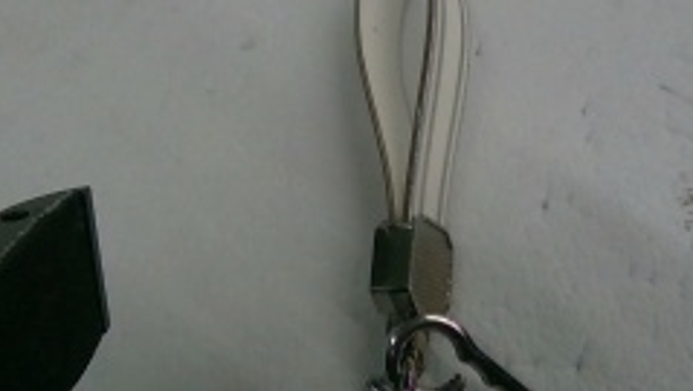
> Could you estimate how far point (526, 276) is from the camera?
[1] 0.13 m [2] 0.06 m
1
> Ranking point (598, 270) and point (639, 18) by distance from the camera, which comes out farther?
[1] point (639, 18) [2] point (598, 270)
1
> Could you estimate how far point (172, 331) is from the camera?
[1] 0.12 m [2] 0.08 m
1
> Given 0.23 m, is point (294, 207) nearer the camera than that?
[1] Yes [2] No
1
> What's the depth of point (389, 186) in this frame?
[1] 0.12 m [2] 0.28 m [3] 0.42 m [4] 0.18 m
1
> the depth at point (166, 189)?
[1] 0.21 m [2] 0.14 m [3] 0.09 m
2
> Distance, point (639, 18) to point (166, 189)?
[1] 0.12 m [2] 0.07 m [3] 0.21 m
1
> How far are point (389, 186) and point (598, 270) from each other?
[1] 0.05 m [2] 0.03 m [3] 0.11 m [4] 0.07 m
1
